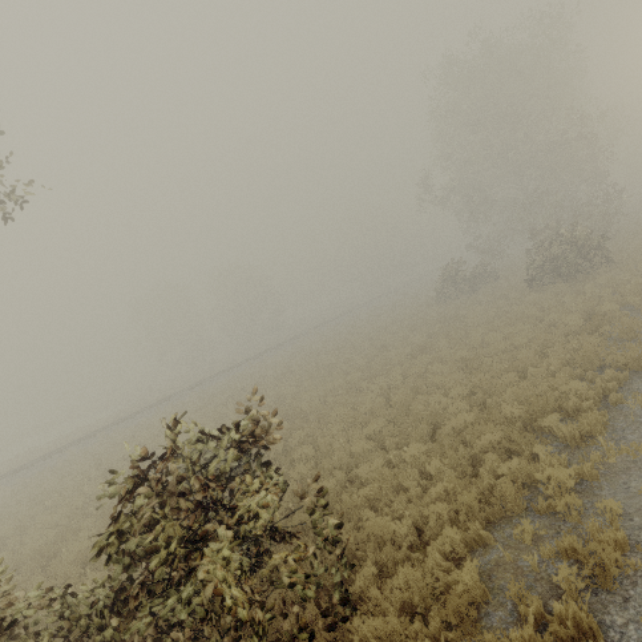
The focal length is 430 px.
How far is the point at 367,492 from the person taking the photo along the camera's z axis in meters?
8.65

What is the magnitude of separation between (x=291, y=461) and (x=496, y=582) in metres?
7.62

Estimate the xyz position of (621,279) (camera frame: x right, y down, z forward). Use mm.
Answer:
(13817, -1802, 19727)

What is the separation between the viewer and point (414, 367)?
16426 millimetres

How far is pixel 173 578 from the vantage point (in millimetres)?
4930

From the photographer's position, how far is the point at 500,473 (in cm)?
775

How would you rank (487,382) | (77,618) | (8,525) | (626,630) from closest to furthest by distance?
(626,630), (77,618), (487,382), (8,525)

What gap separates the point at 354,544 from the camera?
749 centimetres

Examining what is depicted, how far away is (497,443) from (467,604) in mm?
4653

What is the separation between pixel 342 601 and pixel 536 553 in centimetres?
314

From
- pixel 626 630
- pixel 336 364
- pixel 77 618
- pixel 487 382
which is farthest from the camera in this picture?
pixel 336 364

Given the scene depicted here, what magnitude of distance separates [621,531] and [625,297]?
1327 centimetres

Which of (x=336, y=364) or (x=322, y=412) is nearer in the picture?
(x=322, y=412)

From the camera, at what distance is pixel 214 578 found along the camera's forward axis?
13.8ft

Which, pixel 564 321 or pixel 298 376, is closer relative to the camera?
pixel 564 321

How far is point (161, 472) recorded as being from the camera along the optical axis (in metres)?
4.98

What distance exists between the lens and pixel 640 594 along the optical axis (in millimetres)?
4691

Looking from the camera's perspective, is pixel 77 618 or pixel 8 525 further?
pixel 8 525

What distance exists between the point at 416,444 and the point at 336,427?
3.84 m
